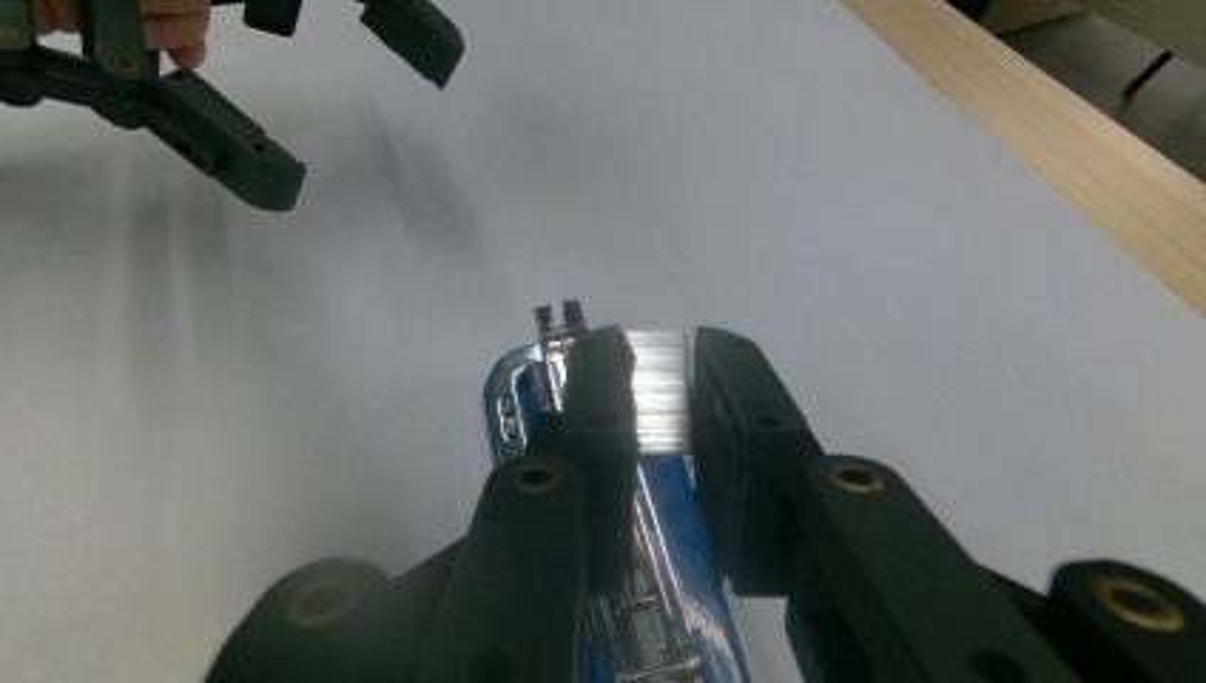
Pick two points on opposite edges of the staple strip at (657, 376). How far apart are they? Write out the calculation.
True size ≈ 1.9 cm
Endpoints: (656, 330), (660, 452)
Size in the image = √((660 - 656)² + (452 - 330)²) = 122 px
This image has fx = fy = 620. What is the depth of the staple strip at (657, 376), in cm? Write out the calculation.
Depth = focal length · true size / size in the image = 620 · 1.9 / 122 = 9.7 cm
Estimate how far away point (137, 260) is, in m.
0.258
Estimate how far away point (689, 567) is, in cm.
16.4
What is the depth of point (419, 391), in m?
0.218
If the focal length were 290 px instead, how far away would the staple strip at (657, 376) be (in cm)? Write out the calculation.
Depth = focal length · true size / size in the image = 290 · 1.9 / 122 = 4.5 cm
